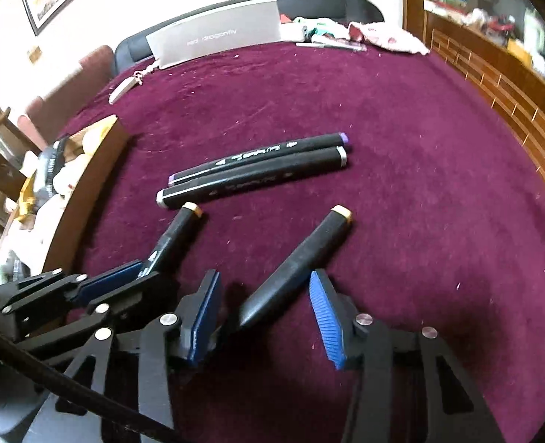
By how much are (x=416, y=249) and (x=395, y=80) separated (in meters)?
0.249

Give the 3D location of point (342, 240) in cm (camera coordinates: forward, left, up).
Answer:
(13.6, -4.3, -1.1)

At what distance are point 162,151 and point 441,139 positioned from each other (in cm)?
28.5

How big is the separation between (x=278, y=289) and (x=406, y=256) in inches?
3.17

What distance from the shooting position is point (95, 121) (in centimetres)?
32.7

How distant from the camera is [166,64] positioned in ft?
1.250

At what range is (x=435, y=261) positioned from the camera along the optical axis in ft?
0.382

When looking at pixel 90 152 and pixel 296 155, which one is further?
pixel 90 152

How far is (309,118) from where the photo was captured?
204mm

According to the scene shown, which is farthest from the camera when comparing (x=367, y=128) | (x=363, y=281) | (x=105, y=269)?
(x=367, y=128)

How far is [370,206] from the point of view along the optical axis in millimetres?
145

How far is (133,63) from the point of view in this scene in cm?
106.4

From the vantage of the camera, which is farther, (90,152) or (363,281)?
(90,152)

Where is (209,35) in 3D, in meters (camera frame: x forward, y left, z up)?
(0.335, 0.121, 0.371)

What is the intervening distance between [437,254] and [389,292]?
4.4cm

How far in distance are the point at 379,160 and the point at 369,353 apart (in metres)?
0.149

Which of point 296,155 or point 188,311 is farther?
point 296,155

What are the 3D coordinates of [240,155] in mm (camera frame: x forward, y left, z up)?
(166, 24, 49)

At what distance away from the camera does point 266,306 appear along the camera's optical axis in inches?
4.46

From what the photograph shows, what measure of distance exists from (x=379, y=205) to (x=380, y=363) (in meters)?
0.112

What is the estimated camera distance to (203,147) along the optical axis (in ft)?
0.665

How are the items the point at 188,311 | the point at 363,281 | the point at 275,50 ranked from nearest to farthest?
1. the point at 188,311
2. the point at 363,281
3. the point at 275,50

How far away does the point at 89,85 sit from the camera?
3.165 ft
